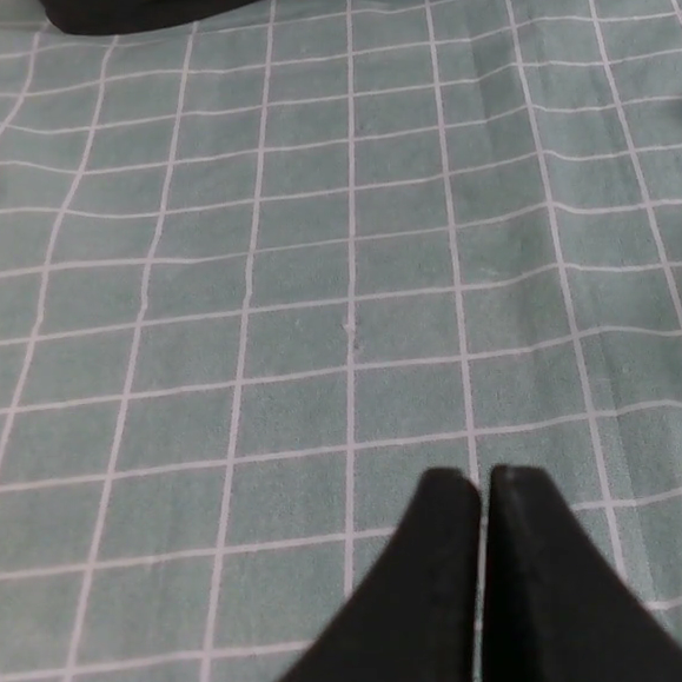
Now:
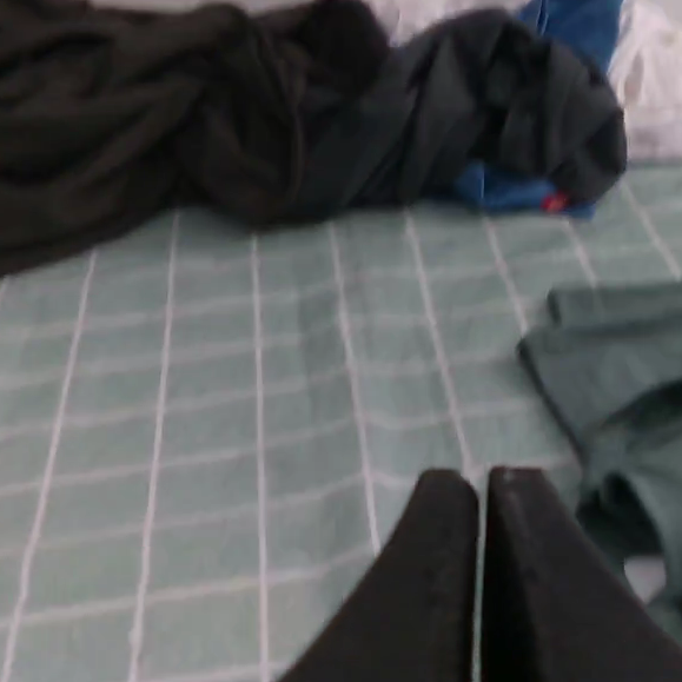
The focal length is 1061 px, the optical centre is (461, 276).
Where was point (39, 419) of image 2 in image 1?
[242, 148]
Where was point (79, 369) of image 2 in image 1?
[273, 104]
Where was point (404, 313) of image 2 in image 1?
[579, 58]
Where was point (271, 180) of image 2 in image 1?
out of view
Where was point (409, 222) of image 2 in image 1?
out of view
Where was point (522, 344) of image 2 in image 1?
out of view
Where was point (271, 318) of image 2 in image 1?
[448, 61]
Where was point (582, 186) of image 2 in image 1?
out of view
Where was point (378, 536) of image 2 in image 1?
[562, 258]
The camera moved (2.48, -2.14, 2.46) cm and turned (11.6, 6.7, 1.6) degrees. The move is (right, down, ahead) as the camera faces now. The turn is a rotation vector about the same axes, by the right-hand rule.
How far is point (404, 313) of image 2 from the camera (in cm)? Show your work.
In image 1: (579, 58)
Lens distortion: small
Corrected for the turn = (579, 58) rotated by (-11.6, -6.7, -1.6) degrees = (450, 275)
Shift in x = 450 - 404 = 46 px
Pixels from centre = 450 - 461 = -11 px
Depth = (focal length · move right - pixels from centre · move ahead) / shift = (1061 · 2.48 - (-11) · 2.46) / 46 = (2631.28 - (-27.06)) / 46 = 2658.34 / 46 = 57.8 cm
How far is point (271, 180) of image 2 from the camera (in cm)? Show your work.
In image 1: out of view, so can't triangulate
Depth ≈ 63.1 cm
